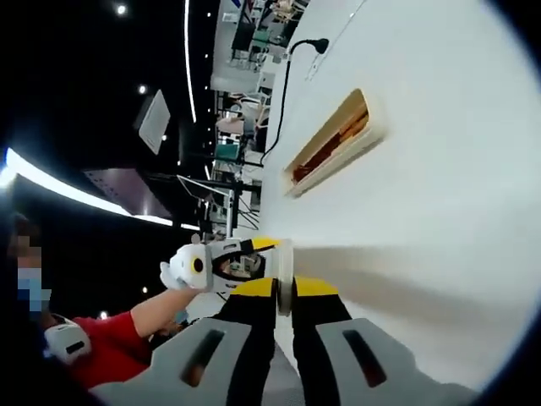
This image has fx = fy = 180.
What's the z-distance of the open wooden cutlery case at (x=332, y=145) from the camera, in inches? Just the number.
8.2
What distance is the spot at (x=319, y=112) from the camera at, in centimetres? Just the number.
27.5
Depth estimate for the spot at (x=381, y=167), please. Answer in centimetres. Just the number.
13.8
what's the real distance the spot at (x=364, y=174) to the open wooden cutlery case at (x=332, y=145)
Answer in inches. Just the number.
2.6
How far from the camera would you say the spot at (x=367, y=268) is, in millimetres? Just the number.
138
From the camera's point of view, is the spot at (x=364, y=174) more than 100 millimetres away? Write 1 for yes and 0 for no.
1
